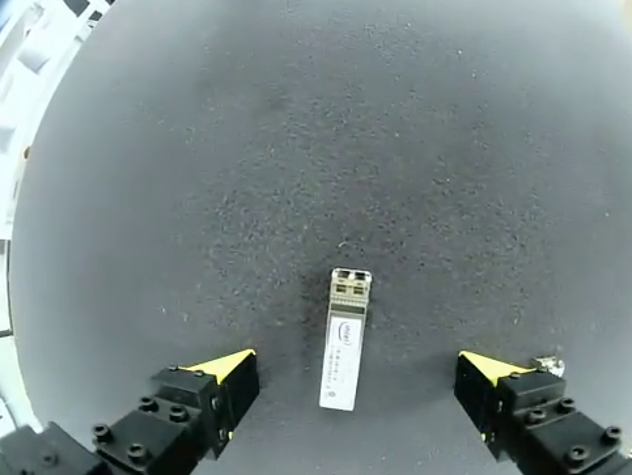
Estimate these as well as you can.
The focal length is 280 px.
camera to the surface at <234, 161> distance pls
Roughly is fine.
Roughly 11 cm

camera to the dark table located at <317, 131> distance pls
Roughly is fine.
Roughly 11 cm

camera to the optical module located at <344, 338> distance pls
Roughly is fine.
Roughly 9 cm

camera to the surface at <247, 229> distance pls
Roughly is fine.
Roughly 11 cm

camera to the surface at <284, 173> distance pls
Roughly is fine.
Roughly 11 cm

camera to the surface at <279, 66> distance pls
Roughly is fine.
Roughly 12 cm

